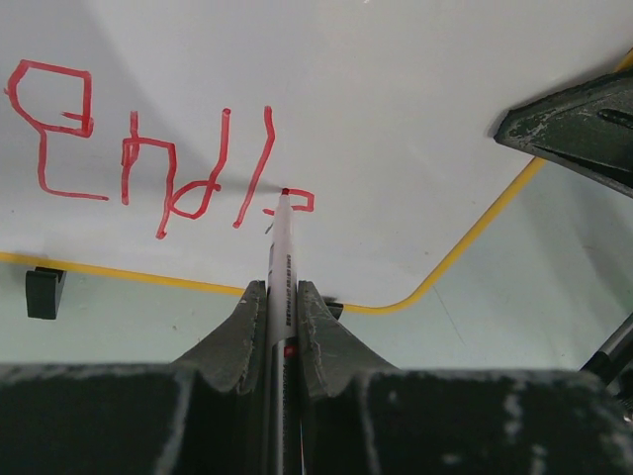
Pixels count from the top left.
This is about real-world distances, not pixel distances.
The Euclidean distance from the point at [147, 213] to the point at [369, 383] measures 17.3 cm.
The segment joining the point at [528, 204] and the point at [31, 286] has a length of 34.9 cm.
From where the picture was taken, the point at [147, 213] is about 18.5 cm away.
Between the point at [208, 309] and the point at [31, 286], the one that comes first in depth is the point at [31, 286].
